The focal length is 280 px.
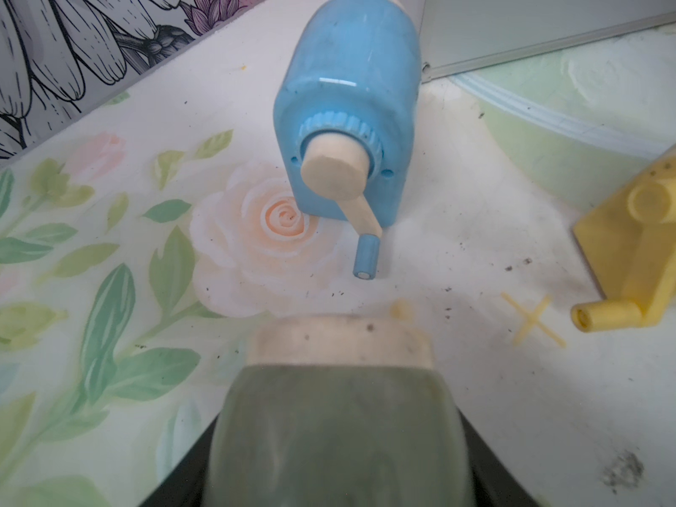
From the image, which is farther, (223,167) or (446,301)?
(223,167)

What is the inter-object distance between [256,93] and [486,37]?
0.569ft

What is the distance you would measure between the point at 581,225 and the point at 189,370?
21.6cm

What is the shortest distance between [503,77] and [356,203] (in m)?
0.18

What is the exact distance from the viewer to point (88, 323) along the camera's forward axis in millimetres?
156

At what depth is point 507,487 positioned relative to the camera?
0.202 ft

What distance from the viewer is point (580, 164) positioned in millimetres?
178

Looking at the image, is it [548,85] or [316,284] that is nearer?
[316,284]

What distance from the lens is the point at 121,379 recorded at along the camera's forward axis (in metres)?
0.14

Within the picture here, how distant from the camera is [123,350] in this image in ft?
0.49

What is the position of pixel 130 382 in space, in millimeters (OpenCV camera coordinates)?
(-102, 60, 143)

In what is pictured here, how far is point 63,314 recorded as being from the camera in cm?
15.9

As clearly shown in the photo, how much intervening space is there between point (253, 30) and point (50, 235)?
0.724 ft

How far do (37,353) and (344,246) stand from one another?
0.17 meters

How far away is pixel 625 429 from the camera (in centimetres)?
12.4

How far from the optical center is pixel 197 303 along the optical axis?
157mm

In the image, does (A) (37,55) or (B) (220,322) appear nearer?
(B) (220,322)

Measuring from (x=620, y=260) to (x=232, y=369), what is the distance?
0.19 metres

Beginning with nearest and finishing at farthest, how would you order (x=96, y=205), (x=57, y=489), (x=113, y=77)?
(x=57, y=489)
(x=96, y=205)
(x=113, y=77)

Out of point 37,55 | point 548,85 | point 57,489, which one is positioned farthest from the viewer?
point 37,55

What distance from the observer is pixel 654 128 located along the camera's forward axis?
0.19m

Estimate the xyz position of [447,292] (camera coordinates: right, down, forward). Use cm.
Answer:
(5.8, 1.9, 15.1)

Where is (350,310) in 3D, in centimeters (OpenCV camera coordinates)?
(0.7, 2.8, 15.0)
